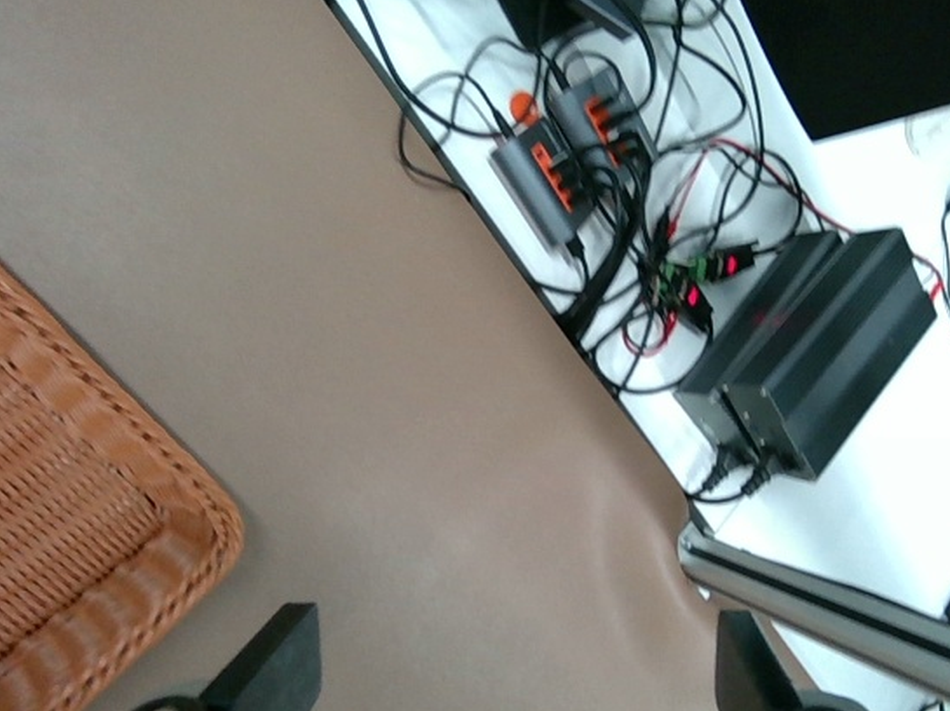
Is the brown basket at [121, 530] less than 80 centimetres from the gripper's fingertips?
Yes
